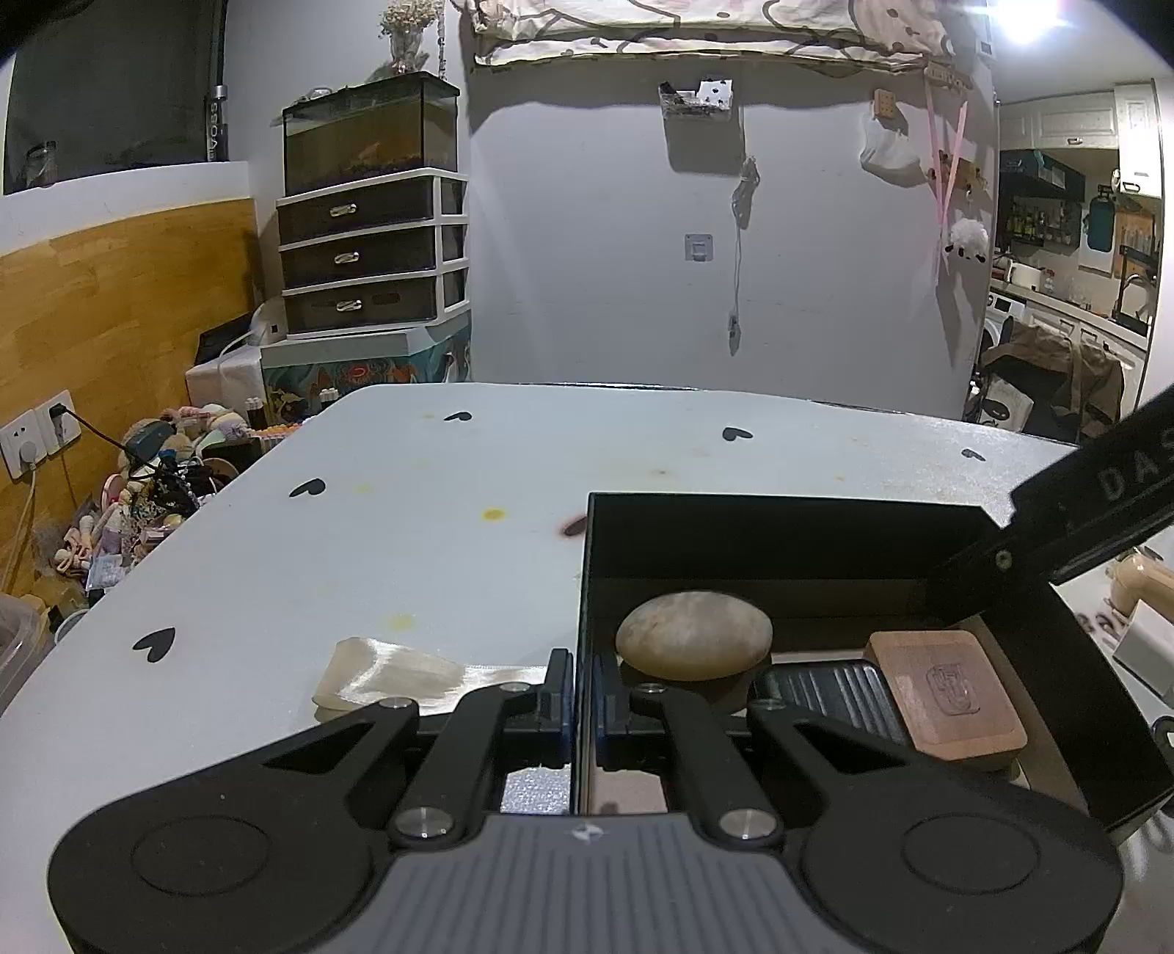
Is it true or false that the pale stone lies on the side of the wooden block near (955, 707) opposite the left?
false
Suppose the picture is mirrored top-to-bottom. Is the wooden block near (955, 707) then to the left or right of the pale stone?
right
